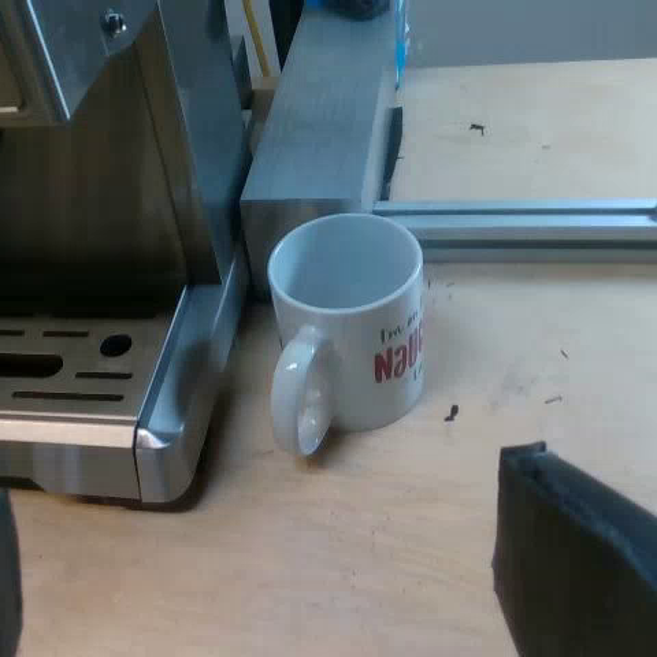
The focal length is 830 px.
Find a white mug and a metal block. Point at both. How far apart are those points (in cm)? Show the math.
White mug: at (349, 329), depth ≈ 42.1 cm
Metal block: at (322, 123), depth ≈ 57.0 cm
Difference in the image plane ≈ 14.2 cm
Depth difference = 57.0 - 42.1 = 14.9 cm
Straight-line distance = sqrt(difference in the image plane^2 + depth difference^2) = sqrt(14.2^2 + 14.9^2) = 20.6 cm
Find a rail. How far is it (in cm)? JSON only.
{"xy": [527, 219], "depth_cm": 54.1}
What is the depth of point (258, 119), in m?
0.641
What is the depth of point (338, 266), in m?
0.483
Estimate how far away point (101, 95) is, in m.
0.443
